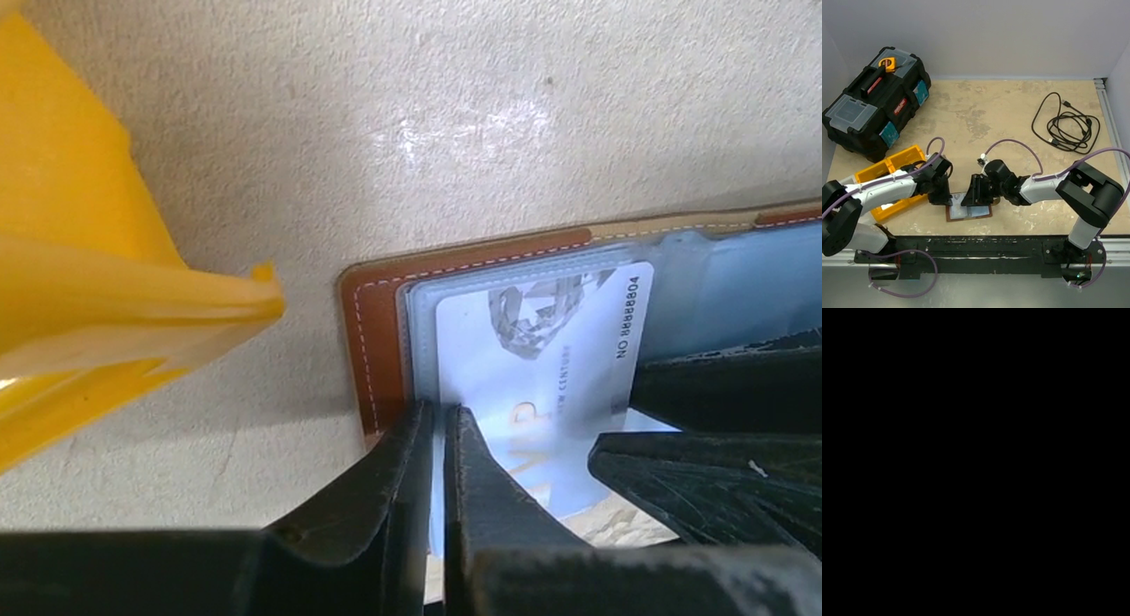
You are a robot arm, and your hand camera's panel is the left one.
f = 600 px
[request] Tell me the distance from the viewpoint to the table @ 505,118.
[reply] About 4.6 inches.
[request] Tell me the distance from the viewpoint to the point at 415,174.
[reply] About 4.7 inches.
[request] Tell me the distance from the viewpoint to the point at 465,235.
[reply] About 5.1 inches.
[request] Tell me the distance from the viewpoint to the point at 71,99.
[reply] About 3.4 inches.
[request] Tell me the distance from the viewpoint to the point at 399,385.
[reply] About 5.6 inches.
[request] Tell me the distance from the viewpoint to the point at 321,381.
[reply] About 5.6 inches.
